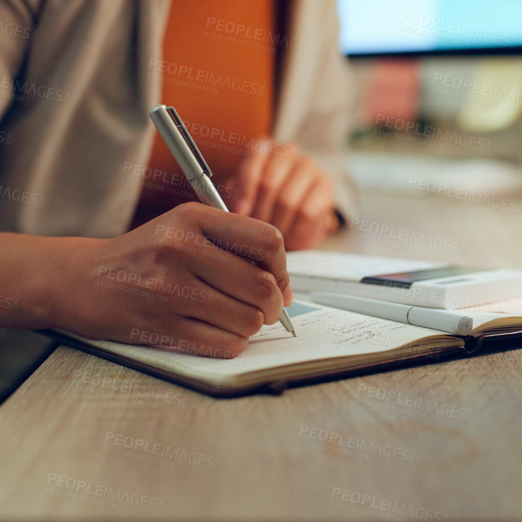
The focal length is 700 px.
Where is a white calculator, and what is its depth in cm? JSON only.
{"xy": [406, 280], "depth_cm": 38.5}
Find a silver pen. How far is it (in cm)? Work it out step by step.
Pixel: (195, 167)
Endpoints: (157, 106), (296, 336)
Span in the image = √((296 - 157)² + (336 - 106)²) = 269 px
Physical span ≈ 13.3 cm
Distance = focal length × physical span / span in the image = 700 × 13.3 / 269 = 34.6 cm
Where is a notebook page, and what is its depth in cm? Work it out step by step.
Pixel: (289, 348)
Endpoints: (75, 337), (437, 331)
Span in the image = √((437 - 75)² + (337 - 331)²) = 362 px
Physical span ≈ 17.2 cm
Distance = focal length × physical span / span in the image = 700 × 17.2 / 362 = 33.3 cm
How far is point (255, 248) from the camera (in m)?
0.320
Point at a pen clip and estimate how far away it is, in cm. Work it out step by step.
Pixel: (189, 141)
Endpoints: (168, 107), (211, 176)
Span in the image = √((211 - 168)² + (176 - 107)²) = 81 px
Physical span ≈ 4.0 cm
Distance = focal length × physical span / span in the image = 700 × 4.0 / 81 = 34.6 cm
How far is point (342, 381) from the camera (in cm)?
30.2
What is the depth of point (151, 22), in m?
0.513
